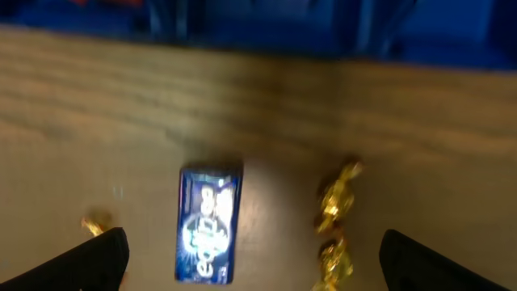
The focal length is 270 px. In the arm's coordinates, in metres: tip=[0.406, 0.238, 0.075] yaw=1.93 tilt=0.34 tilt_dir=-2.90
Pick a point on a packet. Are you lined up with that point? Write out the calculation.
Packet: at (208, 225)
Where the gripper would land: (253, 171)
Offset right in the image ≈ -0.028 m
Offset up in the image ≈ -0.029 m
Image right, in the arm's axes = (cos(yaw), sin(yaw)) = (cos(1.93), sin(1.93)) = (-0.352, 0.936)
Image up, in the arm's axes = (-sin(yaw), cos(yaw)) = (-0.936, -0.352)
Move = offset right × image right + offset up × image up = -0.028 × (-0.352, 0.936) + (-0.029) × (-0.936, -0.352) = (0.037, -0.016) m
New position = tip + move = (0.406, 0.238) + (0.037, -0.016) = (0.443, 0.222) m
Length of the move = √(0.037² + (-0.016)²) = 0.040 m
Lined up (within 0.02 m)? 0.040 ≥ 0.02, so no
